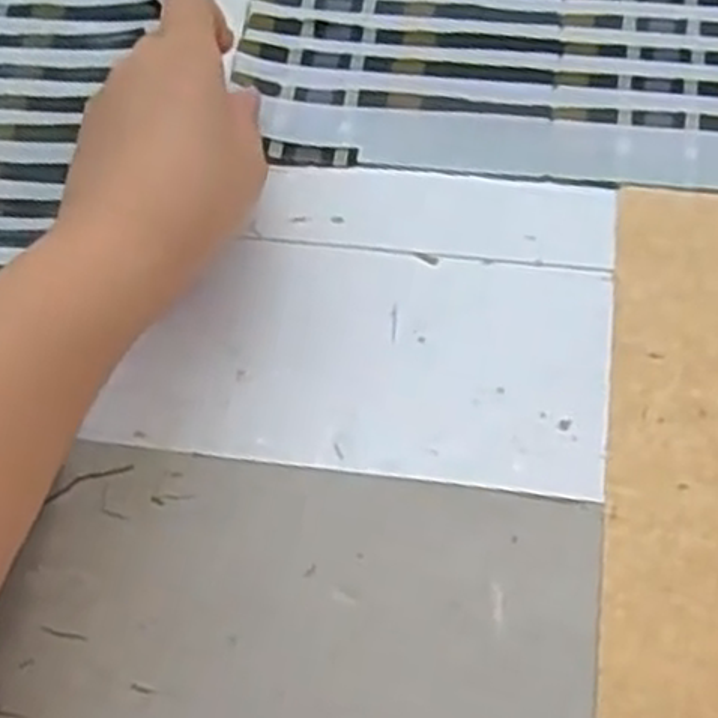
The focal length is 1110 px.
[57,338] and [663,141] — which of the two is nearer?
[57,338]

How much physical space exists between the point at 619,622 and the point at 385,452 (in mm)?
95

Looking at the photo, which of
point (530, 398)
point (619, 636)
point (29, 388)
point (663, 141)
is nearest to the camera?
point (29, 388)

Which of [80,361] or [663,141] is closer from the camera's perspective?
[80,361]

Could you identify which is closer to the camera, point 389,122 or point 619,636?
point 619,636

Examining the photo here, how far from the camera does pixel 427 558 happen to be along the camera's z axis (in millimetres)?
371

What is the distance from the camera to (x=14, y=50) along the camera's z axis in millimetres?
466

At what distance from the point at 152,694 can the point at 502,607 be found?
0.116 meters

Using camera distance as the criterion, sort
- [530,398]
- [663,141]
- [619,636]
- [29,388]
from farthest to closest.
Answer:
1. [663,141]
2. [530,398]
3. [619,636]
4. [29,388]

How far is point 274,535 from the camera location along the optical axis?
377 mm

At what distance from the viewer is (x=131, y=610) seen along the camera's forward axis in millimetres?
366

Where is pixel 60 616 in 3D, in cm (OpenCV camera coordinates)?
(-9.8, 8.4, 36.5)

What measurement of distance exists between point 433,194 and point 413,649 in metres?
0.175

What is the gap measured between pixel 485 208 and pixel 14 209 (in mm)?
186

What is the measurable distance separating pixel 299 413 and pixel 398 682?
0.328ft

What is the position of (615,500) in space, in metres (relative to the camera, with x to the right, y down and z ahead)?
(0.086, 0.048, 0.377)

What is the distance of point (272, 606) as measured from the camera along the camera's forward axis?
14.45 inches

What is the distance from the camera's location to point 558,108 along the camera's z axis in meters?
0.444

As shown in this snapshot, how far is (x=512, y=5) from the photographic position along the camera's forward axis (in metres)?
0.470

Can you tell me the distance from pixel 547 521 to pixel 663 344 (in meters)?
0.081

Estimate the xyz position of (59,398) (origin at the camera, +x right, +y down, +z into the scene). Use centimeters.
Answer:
(-8.5, 1.1, 31.7)

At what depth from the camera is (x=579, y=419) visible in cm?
39.1

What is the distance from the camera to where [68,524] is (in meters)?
0.377
